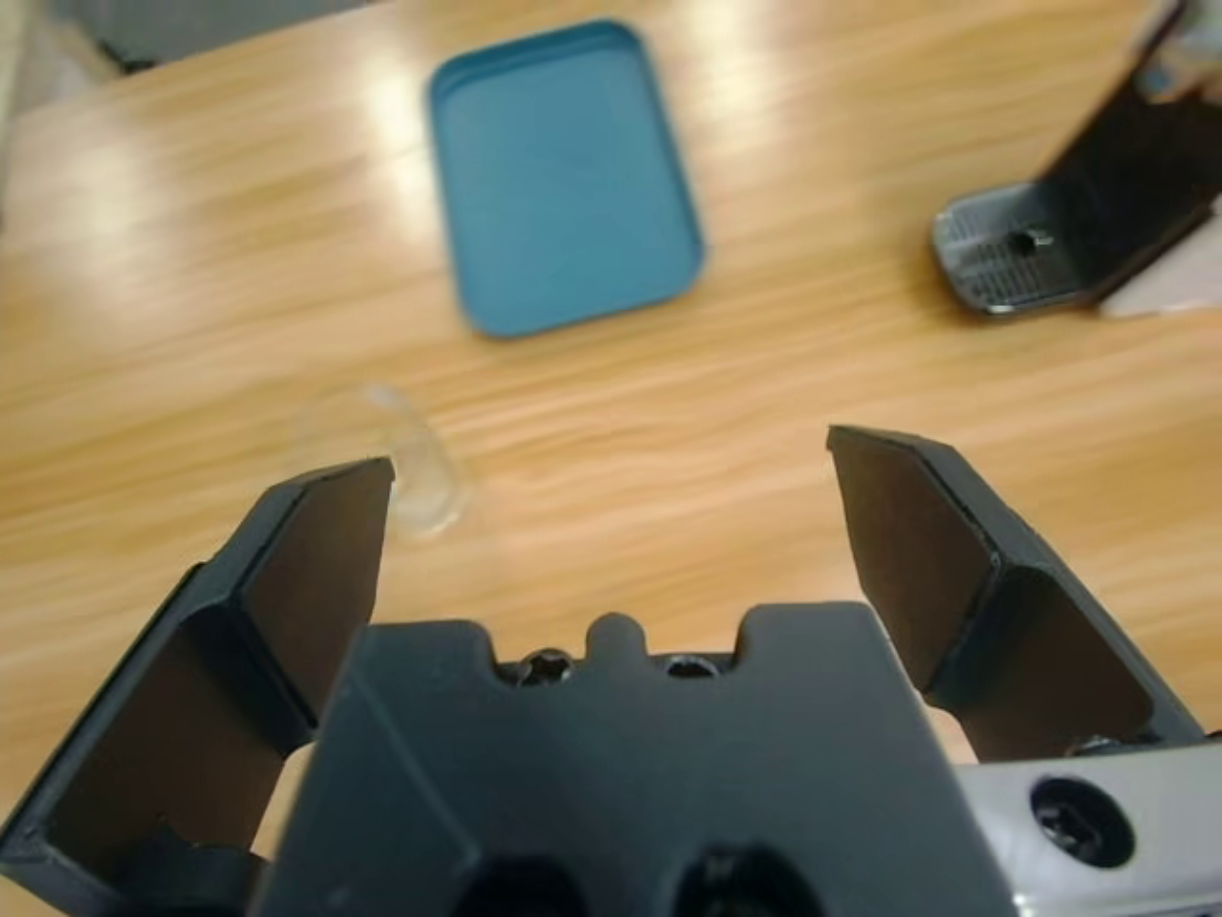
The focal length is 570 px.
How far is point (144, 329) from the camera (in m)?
0.410
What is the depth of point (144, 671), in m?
0.065
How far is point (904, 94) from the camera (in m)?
0.404
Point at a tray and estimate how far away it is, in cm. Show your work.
Location: (569, 214)
Opposite edges: (445, 206), (675, 149)
Apparent span = √((675 − 445)² + (206 − 149)²) = 237 px
Actual span ≈ 17.1 cm
Distance from the camera = focal length × actual span / apparent span = 570 × 17.1 / 237 = 41.1 cm
